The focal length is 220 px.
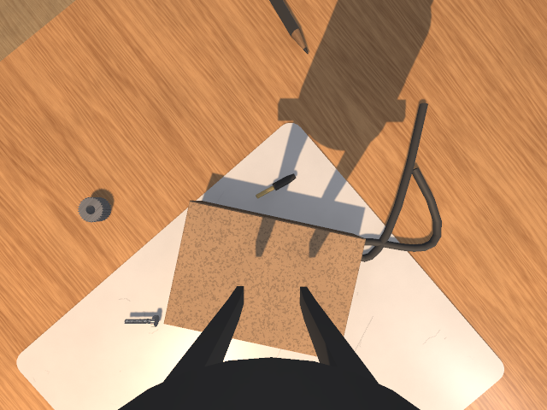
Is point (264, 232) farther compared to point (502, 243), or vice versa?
point (502, 243)

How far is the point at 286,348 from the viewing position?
0.573ft

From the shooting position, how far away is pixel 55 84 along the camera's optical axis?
20.2 cm

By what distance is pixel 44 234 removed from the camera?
0.671 ft

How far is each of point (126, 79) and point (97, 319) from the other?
0.223m

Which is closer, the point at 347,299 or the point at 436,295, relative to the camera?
the point at 347,299

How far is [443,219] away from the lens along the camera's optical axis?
0.204m

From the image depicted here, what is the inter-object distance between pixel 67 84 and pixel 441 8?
0.348 meters

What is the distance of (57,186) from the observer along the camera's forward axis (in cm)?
20.4

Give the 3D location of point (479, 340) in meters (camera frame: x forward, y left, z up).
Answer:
(0.205, -0.191, -0.126)

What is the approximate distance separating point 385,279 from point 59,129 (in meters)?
0.330

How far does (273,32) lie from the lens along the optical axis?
20.1 centimetres

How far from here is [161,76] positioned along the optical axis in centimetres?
20.2

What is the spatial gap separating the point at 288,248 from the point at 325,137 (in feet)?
0.349

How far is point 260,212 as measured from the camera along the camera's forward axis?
20.3 centimetres

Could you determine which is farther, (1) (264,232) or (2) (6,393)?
(2) (6,393)

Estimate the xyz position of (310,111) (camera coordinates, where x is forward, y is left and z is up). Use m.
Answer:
(0.202, -0.034, 0.086)
